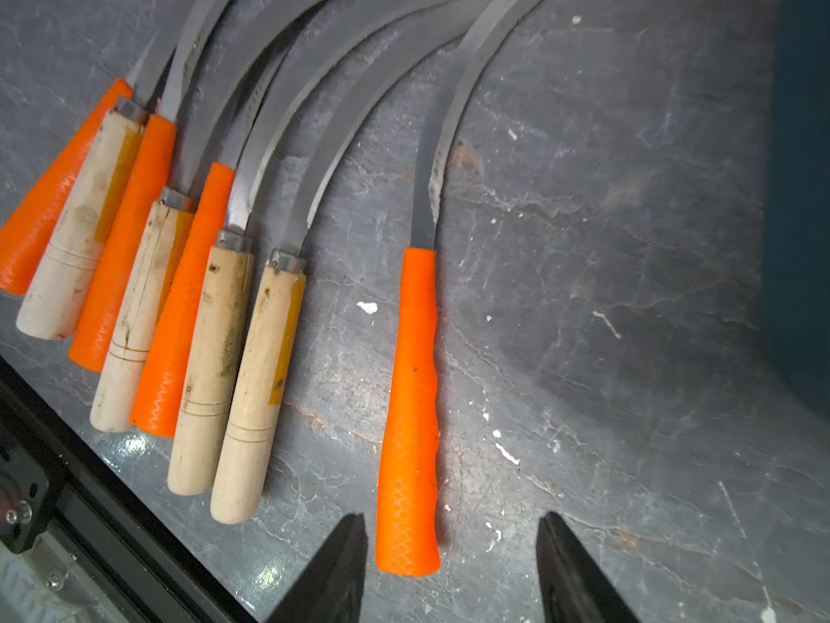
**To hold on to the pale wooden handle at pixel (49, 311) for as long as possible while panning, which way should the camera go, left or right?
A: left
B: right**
A: left

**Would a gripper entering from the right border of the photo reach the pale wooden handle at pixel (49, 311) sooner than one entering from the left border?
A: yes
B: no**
B: no

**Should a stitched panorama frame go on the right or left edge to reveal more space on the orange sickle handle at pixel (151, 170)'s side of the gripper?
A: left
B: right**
A: left

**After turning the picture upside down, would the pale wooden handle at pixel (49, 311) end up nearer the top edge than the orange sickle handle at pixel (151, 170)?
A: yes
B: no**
A: yes

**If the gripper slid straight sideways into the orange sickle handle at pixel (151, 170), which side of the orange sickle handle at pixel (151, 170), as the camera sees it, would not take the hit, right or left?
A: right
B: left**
B: left

